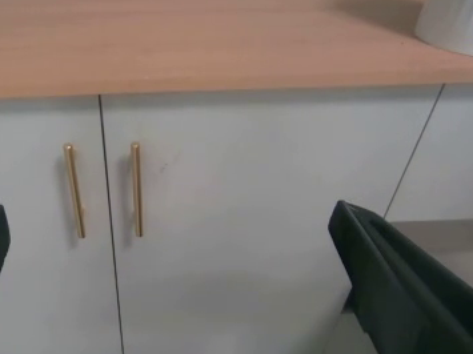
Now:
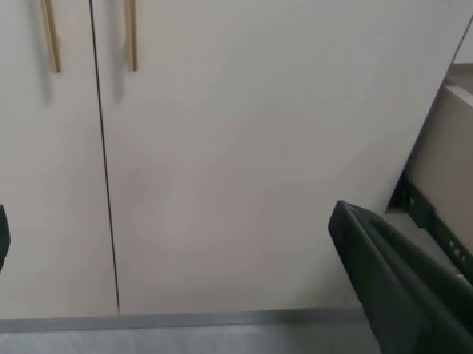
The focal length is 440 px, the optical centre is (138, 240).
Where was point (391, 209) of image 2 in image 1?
[347, 310]
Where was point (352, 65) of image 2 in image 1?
[309, 222]
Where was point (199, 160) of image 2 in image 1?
[190, 280]
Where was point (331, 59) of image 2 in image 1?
[292, 219]
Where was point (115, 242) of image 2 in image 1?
[122, 333]
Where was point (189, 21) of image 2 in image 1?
[182, 199]
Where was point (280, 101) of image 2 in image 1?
[254, 244]
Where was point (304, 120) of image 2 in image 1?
[273, 255]
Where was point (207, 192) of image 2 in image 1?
[197, 300]
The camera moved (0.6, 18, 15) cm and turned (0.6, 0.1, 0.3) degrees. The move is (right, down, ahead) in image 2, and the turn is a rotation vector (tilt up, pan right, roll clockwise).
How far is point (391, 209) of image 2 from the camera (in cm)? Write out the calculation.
Match in image 1: (347, 310)
Lens distortion: small
Corrected for the turn = (347, 310) rotated by (-0.6, -0.1, -0.3) degrees = (347, 314)
Shift in y = 314 - 209 = 105 px
Pixels from centre = 314 - 240 = 74 px
Depth = (focal length * move down - pixels from centre * move ahead) / shift = (440 * 18 - 74 * 15) / 105 = (7920 - 1110) / 105 = 6810 / 105 = 64.9 cm
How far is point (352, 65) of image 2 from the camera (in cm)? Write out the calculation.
Match in image 1: (309, 222)
Lens distortion: small
Corrected for the turn = (309, 222) rotated by (-0.6, -0.1, -0.3) degrees = (308, 226)
Shift in y = 226 - 65 = 161 px
Pixels from centre = 226 - 240 = -14 px
Depth = (focal length * move down - pixels from centre * move ahead) / shift = (440 * 18 - (-14) * 15) / 161 = (7920 - (-210)) / 161 = 8130 / 161 = 50.5 cm
